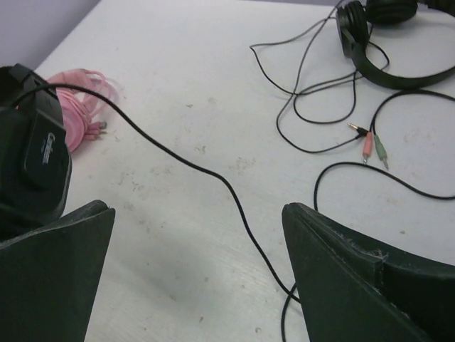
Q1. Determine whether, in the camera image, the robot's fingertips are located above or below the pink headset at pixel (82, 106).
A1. below

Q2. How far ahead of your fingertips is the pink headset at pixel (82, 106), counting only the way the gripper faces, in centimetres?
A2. around 32.1 centimetres

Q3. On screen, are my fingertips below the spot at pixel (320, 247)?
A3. no

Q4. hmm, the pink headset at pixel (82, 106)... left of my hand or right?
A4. left

